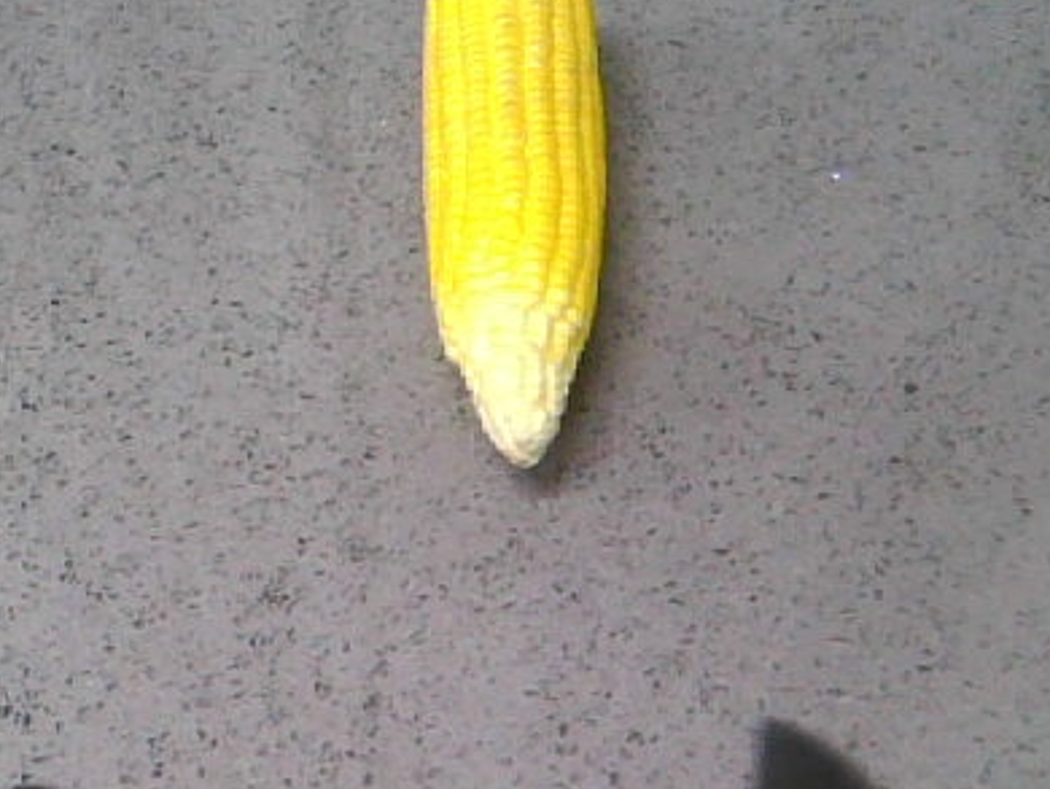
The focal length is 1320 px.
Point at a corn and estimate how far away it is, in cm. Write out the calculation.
Pixel: (512, 122)
Endpoints: (426, 187), (604, 187)
Span in pixels = 604 - 426 = 178 px
Actual span ≈ 4.5 cm
Distance = focal length * actual span / span in pixels = 1320 * 4.5 / 178 = 33.4 cm
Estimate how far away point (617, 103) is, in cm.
40.5
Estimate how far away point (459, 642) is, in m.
0.296
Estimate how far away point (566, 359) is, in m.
0.307
